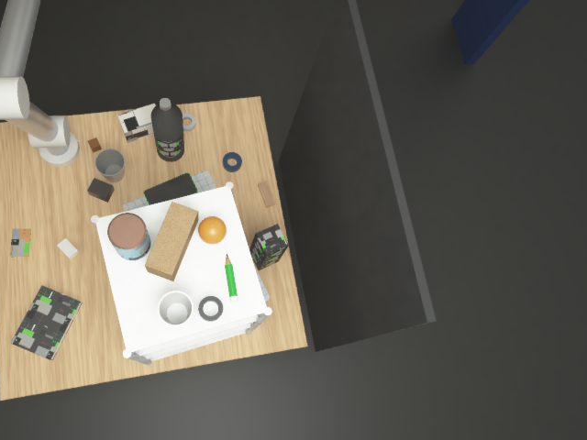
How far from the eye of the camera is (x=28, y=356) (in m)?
1.531

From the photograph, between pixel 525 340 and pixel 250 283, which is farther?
pixel 525 340

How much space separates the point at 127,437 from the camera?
2100 mm

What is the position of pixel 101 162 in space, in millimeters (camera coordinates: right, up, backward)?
(-585, 174, -1666)

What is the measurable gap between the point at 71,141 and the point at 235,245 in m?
0.803

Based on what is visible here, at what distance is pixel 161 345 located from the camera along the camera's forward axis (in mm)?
1273

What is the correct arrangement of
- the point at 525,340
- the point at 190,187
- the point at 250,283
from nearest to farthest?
the point at 250,283
the point at 190,187
the point at 525,340

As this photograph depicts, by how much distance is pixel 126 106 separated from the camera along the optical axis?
8.122 feet

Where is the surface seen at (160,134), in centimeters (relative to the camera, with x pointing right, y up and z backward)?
(-37.8, 24.4, -156.7)

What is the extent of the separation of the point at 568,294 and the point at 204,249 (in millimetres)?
2006

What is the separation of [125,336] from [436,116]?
2.046 metres

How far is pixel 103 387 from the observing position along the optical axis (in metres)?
2.135

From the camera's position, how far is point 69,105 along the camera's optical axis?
7.983 ft

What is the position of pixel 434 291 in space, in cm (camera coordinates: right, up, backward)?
(61.4, -31.1, -246.7)

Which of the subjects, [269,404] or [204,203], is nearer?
[204,203]

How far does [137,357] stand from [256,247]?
19.53 inches

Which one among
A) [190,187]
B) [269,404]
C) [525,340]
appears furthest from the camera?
[525,340]

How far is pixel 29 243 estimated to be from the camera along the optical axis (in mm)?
1616

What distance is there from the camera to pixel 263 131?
184.0 centimetres

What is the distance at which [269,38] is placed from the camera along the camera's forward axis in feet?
8.832

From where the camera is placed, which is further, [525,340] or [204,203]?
[525,340]

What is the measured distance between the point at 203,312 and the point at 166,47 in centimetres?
182.2

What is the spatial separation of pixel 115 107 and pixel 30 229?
99.4cm
